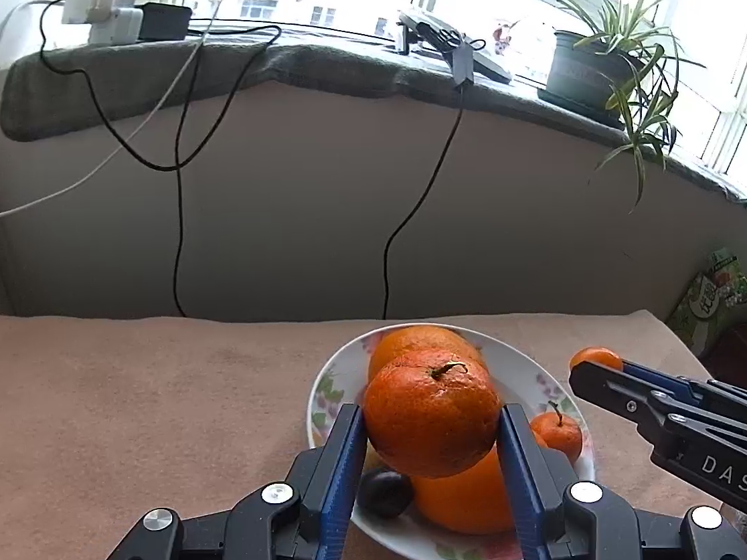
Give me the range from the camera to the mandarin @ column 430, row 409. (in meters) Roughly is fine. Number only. 0.10
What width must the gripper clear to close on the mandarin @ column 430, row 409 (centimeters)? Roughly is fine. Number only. 4
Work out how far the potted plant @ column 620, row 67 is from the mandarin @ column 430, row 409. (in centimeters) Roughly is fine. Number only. 52
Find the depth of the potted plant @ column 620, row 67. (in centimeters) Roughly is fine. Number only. 42
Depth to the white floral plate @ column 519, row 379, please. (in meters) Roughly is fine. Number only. 0.29
